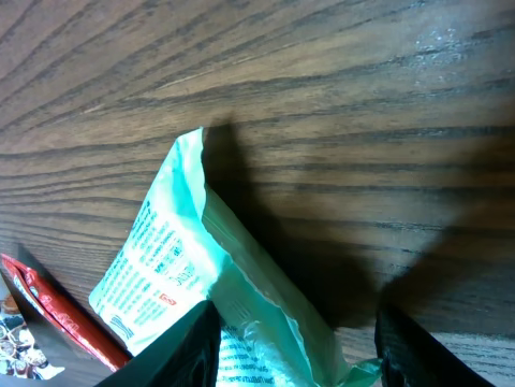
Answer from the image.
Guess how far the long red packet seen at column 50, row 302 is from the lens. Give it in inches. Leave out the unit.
8.2
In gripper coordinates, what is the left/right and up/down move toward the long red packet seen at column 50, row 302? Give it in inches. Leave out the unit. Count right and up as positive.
[-6.0, -3.0]
